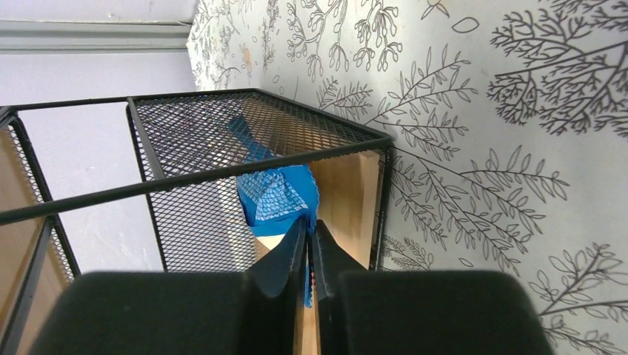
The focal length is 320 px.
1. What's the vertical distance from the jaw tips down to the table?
Roughly 3.4cm
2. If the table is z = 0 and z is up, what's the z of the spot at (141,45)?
Roughly 5.7cm
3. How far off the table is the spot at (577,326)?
Roughly 0.0cm
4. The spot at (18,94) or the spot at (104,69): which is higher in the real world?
The spot at (18,94)
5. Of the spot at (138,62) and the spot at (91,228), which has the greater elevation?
The spot at (91,228)
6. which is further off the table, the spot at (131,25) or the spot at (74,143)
The spot at (74,143)
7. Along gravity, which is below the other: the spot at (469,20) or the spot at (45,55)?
The spot at (469,20)
